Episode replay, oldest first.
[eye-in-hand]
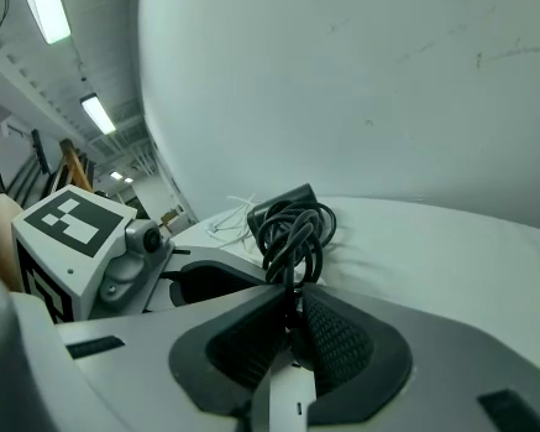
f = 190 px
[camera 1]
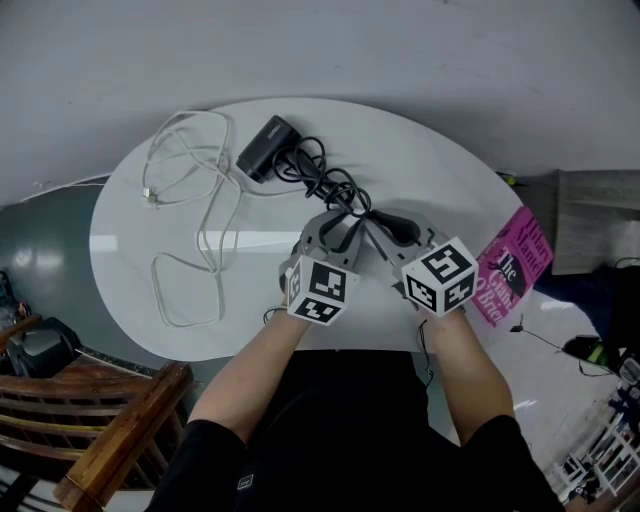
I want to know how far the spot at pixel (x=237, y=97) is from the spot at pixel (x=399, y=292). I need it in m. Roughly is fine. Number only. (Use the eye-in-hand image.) 0.51
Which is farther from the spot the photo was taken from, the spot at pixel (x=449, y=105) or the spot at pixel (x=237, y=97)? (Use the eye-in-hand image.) spot at pixel (x=237, y=97)
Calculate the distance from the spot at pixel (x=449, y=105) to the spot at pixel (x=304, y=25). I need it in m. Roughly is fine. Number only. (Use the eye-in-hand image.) 0.23
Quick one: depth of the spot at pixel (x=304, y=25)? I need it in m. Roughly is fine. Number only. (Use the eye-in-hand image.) 0.19
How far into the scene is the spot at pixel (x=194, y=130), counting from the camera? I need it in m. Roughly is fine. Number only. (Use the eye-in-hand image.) 0.84
